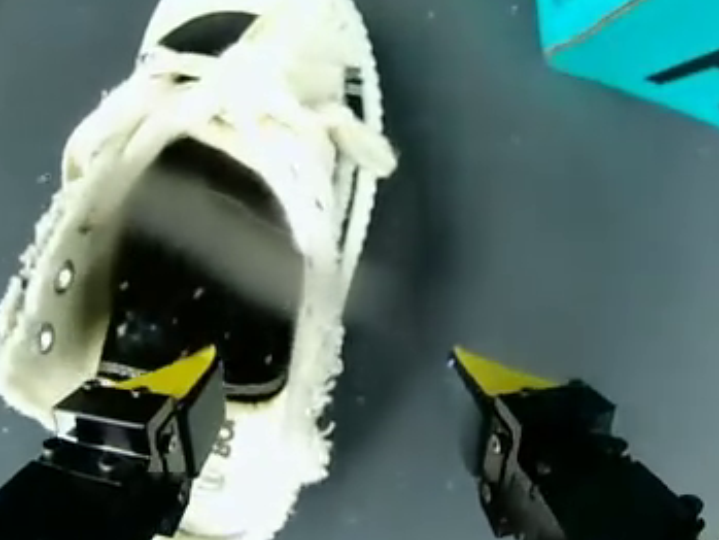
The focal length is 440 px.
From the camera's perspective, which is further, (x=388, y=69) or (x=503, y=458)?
(x=388, y=69)

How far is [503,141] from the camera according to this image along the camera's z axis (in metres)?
0.190

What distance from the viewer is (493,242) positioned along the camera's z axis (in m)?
0.196

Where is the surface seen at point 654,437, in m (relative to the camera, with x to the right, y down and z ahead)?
(0.195, 0.121, 0.228)

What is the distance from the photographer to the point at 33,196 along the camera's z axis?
0.169 metres

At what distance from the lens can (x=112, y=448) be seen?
2.67 inches

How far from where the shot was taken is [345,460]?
0.202 meters

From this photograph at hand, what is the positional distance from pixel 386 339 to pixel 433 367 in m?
0.028

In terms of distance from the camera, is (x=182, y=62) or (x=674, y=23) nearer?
(x=182, y=62)

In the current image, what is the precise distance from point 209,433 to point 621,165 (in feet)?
0.734

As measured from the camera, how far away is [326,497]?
0.668 feet

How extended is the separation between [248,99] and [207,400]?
70 mm

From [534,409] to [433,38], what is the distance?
169 millimetres

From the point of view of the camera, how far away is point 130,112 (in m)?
0.090

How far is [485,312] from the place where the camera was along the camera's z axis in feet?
0.655

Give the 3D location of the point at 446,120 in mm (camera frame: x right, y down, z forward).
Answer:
(40, -66, 186)

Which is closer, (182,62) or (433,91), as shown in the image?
(182,62)
